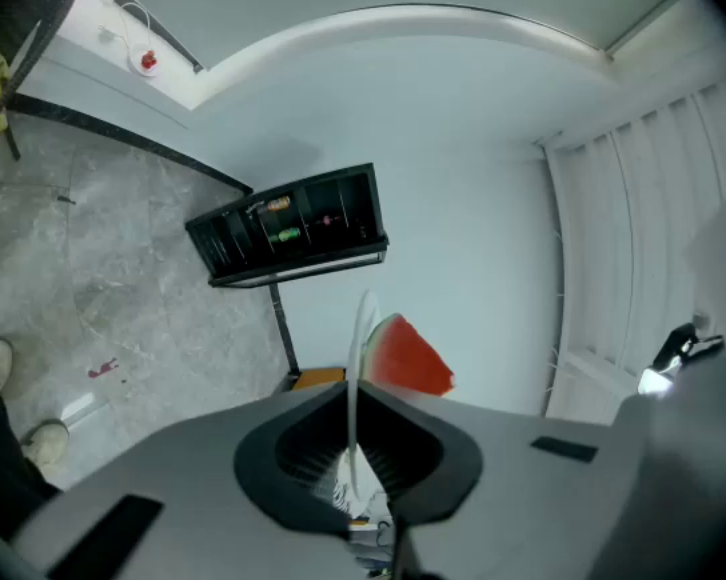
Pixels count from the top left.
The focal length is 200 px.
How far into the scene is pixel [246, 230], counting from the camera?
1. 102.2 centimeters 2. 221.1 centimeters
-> 1
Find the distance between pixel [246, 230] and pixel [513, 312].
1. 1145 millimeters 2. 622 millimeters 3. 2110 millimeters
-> 3
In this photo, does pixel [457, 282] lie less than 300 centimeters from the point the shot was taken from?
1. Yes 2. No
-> 1
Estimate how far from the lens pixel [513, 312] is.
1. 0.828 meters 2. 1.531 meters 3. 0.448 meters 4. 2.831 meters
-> 2
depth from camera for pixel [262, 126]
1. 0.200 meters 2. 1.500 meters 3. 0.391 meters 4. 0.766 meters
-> 4
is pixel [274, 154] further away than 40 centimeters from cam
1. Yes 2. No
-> 1
